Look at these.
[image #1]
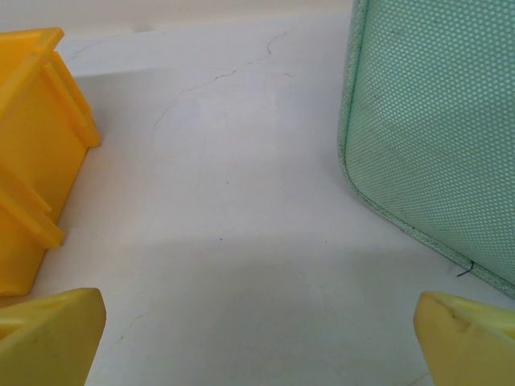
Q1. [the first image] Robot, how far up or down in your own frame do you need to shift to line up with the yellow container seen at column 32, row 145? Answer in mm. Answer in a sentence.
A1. The gripper's vertical error to the yellow container seen at column 32, row 145, expressed in its own frame, is 17 mm up.

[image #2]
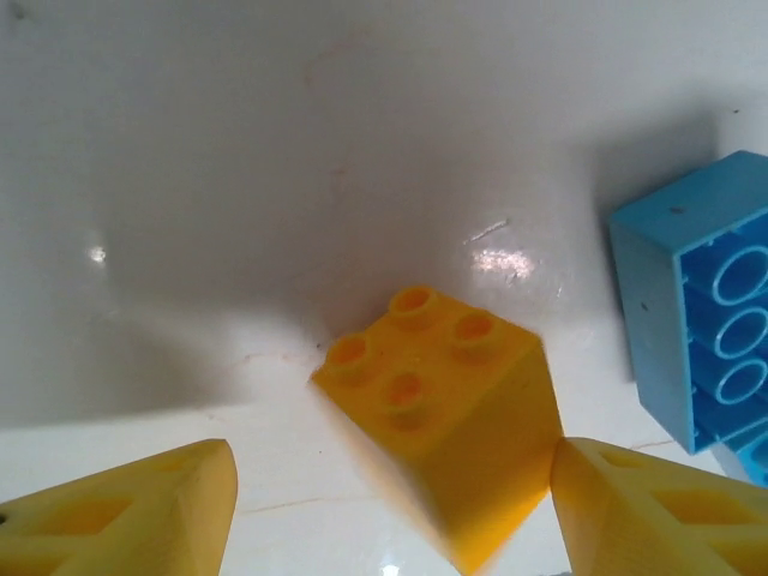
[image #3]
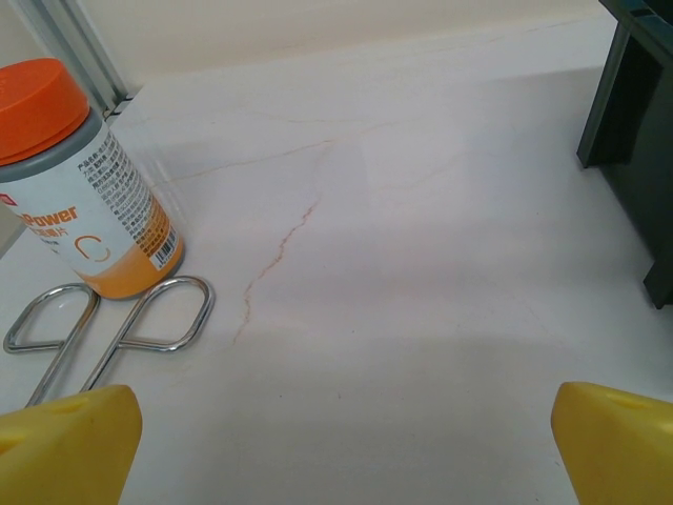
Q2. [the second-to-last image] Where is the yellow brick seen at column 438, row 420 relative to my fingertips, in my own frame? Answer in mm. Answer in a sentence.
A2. Using the gripper's own axes, the move from the fingertips to the yellow brick seen at column 438, row 420 is 7 mm to the right, 22 mm up and 13 mm back.

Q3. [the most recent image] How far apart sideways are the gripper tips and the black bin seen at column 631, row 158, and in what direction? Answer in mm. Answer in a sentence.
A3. The left/right displacement of the black bin seen at column 631, row 158 relative to the tool tip is 139 mm to the right.

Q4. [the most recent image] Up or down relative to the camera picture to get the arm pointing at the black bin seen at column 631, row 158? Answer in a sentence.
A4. Aiming the end effector at the black bin seen at column 631, row 158 requires, in the camera image, a move up.

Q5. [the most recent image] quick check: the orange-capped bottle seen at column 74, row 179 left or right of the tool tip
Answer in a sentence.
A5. With the gripper as reference, the orange-capped bottle seen at column 74, row 179 sits to the left.

